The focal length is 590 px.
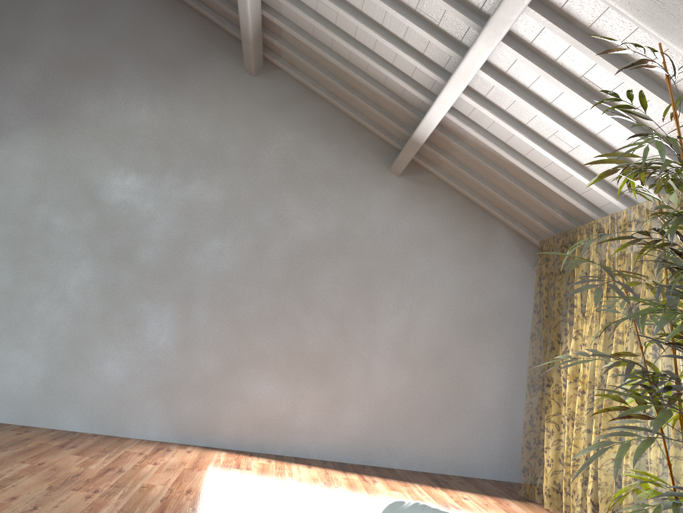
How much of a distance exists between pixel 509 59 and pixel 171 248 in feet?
12.9

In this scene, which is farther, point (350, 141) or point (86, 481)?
point (350, 141)

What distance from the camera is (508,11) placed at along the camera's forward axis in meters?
3.45

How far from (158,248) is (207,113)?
5.28 ft

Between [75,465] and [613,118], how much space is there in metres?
4.76

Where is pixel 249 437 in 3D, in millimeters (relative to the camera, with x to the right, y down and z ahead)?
(-966, 1887, 6186)

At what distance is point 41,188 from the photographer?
6.31 metres

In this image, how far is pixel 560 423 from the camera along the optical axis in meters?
21.7

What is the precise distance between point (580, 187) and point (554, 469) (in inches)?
798

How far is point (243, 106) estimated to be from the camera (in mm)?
6688

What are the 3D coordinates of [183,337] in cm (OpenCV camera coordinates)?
(-167, 86, 626)

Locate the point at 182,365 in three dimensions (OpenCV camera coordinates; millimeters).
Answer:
(-1671, 1139, 6214)

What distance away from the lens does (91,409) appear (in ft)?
19.9

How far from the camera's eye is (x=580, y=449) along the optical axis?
22919 mm

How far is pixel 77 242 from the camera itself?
247 inches

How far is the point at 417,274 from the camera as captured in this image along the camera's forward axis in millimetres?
6638

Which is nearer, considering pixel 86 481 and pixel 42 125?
pixel 86 481

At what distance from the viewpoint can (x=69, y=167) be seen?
20.9ft

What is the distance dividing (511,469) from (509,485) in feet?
0.93

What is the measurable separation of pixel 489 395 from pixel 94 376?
13.8 feet

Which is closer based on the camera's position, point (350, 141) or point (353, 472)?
point (353, 472)

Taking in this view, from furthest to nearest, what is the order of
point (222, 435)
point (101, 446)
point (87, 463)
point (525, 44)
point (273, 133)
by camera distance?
point (273, 133) > point (222, 435) > point (101, 446) > point (87, 463) > point (525, 44)

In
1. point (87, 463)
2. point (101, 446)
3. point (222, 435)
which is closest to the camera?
point (87, 463)
